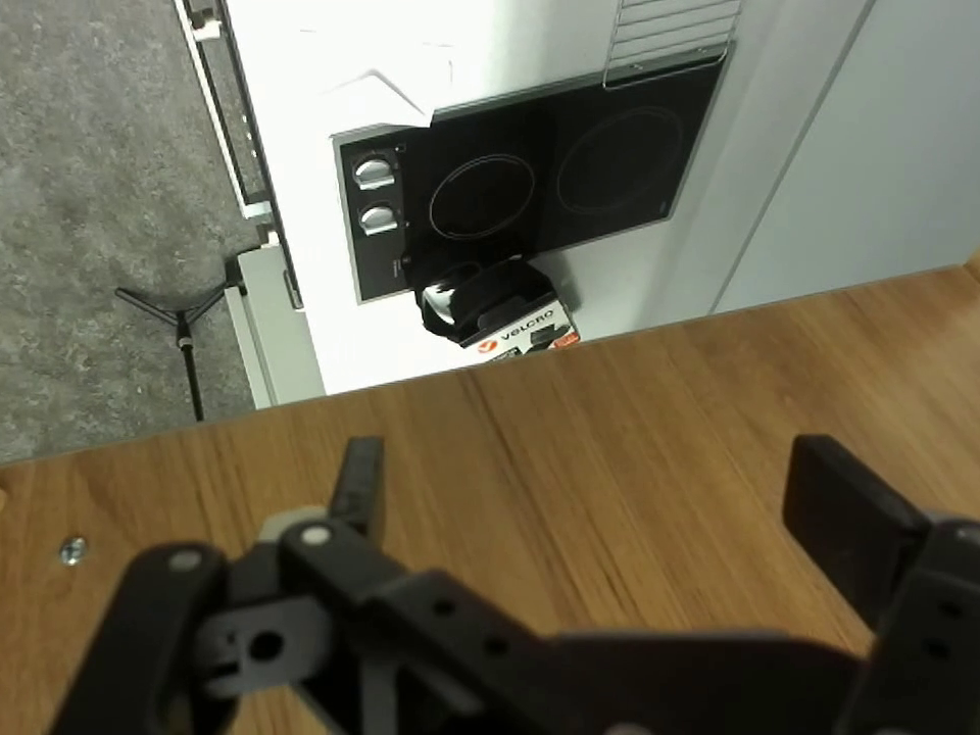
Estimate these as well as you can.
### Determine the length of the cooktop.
47.6 cm

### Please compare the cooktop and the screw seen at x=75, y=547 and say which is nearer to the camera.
the screw

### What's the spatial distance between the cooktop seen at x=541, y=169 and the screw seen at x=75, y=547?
80.8 cm

